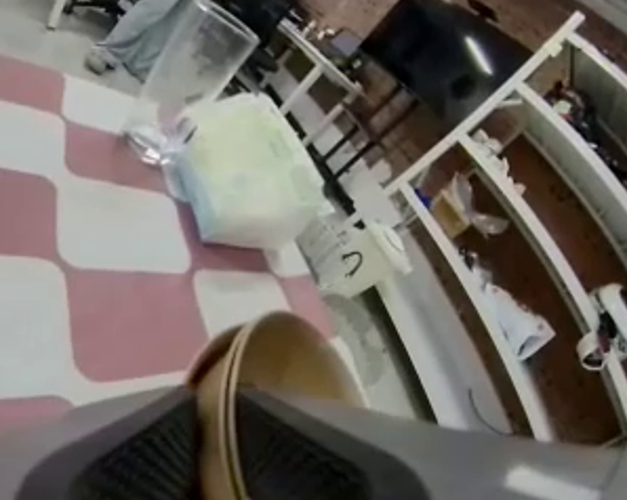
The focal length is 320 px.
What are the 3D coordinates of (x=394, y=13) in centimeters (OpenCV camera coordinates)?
(73.6, -178.8, 220.0)

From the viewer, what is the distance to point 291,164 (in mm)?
242

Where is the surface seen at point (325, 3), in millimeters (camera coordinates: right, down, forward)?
(309, -2810, 3189)

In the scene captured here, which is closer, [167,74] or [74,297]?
[74,297]

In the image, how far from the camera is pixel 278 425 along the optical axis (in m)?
0.089

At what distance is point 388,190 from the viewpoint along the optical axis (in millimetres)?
1989

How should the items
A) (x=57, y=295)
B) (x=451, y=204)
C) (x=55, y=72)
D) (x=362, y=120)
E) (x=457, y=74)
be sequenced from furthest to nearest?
(x=362, y=120) → (x=457, y=74) → (x=451, y=204) → (x=55, y=72) → (x=57, y=295)

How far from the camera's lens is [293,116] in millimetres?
3334

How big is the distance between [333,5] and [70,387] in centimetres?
412.2

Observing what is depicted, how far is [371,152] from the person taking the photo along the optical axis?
9.207 feet

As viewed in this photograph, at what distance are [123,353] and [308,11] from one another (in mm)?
4294

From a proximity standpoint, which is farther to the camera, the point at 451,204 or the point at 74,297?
the point at 451,204

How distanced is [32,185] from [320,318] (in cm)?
25.3

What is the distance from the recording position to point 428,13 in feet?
6.723

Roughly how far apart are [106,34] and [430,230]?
243.4cm

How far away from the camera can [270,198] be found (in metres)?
0.239

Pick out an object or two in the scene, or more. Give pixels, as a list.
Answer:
- thin nested rims (268, 368)

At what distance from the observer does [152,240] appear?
0.630 ft
